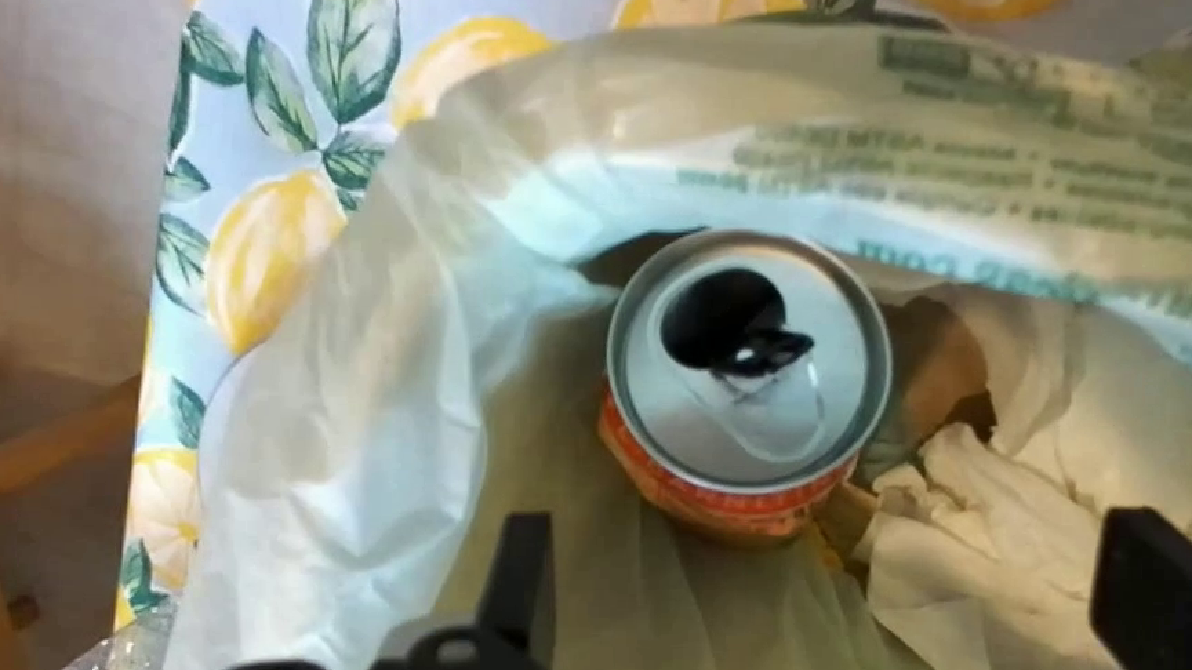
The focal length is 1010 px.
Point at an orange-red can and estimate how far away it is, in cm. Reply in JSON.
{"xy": [749, 381], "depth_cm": 17.8}
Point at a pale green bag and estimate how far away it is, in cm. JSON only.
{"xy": [331, 417], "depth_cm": 14.5}
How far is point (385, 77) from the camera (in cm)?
35.0
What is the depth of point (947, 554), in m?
0.310
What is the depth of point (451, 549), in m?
0.165
